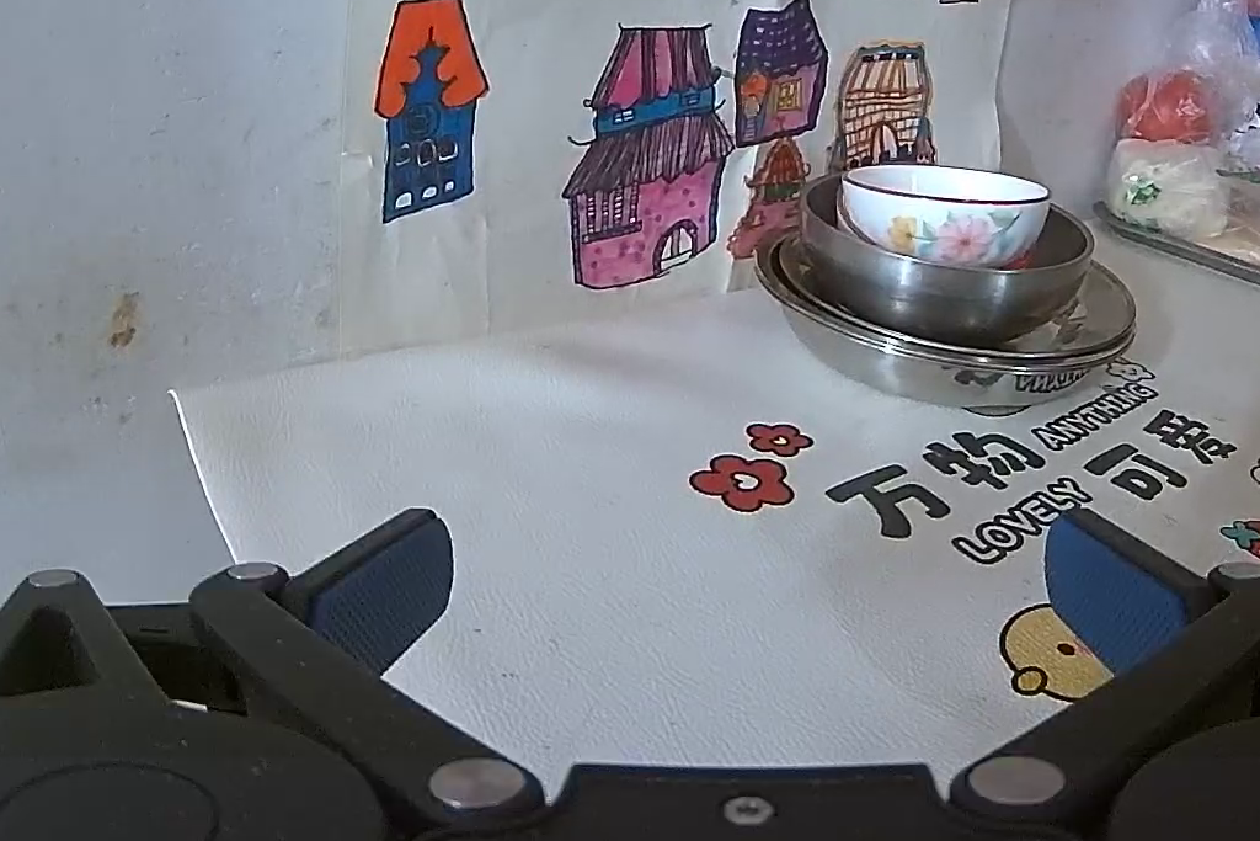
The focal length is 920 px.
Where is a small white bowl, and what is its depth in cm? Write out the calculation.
Pixel: (925, 211)
Edges: (840, 203), (1043, 227)
Apparent span = √((1043 − 840)² + (227 − 203)²) = 204 px
Actual span ≈ 8.3 cm
Distance = focal length × actual span ÷ apparent span = 920 × 8.3 ÷ 204 = 37.4 cm
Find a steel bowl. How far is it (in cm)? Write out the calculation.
Pixel: (906, 294)
Edges: (807, 247), (1079, 286)
Apparent span = √((1079 − 807)² + (286 − 247)²) = 275 px
Actual span ≈ 10.8 cm
Distance = focal length × actual span ÷ apparent span = 920 × 10.8 ÷ 275 = 36.1 cm
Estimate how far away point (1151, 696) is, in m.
0.068
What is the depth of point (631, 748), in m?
0.182
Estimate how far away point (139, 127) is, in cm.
24.6
